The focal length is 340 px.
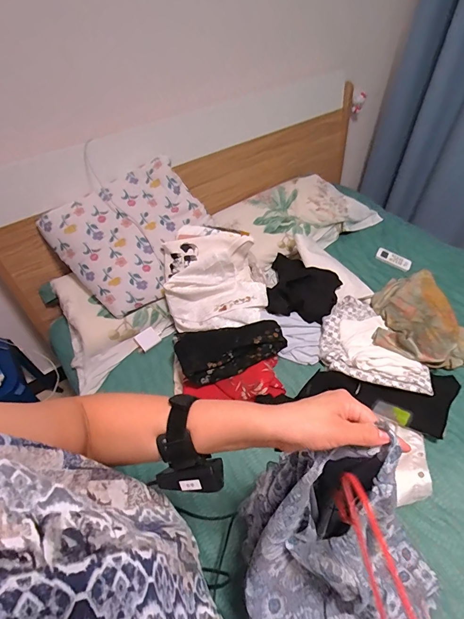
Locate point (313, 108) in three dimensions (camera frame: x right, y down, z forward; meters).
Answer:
(0.433, -1.068, 1.807)

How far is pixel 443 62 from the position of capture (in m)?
1.595

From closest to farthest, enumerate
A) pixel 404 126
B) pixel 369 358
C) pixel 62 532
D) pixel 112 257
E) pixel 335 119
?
pixel 62 532, pixel 369 358, pixel 112 257, pixel 335 119, pixel 404 126

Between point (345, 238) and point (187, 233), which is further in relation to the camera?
point (345, 238)

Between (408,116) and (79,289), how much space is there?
184.1 cm

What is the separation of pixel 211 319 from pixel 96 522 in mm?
842

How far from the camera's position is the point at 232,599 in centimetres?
68.0

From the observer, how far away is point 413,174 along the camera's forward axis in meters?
1.933

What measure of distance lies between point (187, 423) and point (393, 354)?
0.778 meters

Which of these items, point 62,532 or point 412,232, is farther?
point 412,232

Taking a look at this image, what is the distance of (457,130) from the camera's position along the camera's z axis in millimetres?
1670

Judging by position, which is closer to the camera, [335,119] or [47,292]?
[47,292]

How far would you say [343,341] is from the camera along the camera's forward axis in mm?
1039

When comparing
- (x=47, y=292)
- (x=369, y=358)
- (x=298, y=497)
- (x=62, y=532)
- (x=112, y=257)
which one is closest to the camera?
(x=62, y=532)

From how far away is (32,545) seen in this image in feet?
0.640

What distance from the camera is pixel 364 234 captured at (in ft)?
4.665

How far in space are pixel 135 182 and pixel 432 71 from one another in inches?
61.22

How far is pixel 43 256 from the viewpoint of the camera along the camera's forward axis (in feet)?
3.702

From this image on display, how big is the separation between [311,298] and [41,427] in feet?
2.948

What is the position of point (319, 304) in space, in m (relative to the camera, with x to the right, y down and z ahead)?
(0.279, -0.016, 1.083)

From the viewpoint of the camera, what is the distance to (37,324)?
127.0cm

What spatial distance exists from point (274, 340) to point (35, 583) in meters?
0.781

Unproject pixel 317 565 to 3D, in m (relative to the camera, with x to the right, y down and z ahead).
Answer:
(0.111, 0.333, 0.441)
